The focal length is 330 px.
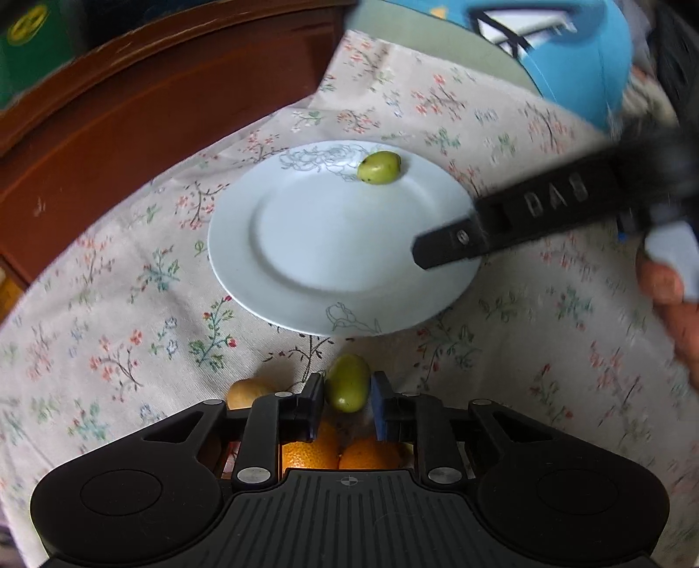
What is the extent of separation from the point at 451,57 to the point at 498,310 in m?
0.260

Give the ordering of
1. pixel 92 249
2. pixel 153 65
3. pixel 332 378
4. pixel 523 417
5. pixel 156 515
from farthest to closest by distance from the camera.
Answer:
pixel 92 249 → pixel 153 65 → pixel 332 378 → pixel 523 417 → pixel 156 515

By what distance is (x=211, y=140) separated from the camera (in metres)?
0.291

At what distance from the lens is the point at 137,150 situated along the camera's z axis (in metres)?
0.233

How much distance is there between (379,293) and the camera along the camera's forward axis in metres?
0.204

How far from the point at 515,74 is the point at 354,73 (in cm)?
17.9

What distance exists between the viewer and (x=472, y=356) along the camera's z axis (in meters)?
0.187

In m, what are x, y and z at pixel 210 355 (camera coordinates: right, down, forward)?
(-0.088, 0.033, 0.189)

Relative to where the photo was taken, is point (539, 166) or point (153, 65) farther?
point (539, 166)

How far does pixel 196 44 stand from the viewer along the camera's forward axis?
7.82 inches

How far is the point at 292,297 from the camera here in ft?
0.650

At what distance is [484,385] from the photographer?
177mm

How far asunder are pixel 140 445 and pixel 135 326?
0.556 ft

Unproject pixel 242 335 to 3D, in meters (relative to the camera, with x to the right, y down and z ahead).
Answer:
(-0.068, 0.021, 0.196)

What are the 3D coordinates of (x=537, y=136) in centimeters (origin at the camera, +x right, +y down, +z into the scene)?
(17.7, -15.7, 24.4)

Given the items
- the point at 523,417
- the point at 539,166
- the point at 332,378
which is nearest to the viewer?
the point at 523,417

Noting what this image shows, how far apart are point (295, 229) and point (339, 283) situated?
60mm

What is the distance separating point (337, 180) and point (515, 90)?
19.2 centimetres

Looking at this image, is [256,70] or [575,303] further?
[256,70]

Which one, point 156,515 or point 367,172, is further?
point 367,172

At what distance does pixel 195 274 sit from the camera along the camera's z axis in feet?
0.727

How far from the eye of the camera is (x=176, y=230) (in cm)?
24.5

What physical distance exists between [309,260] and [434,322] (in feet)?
0.304
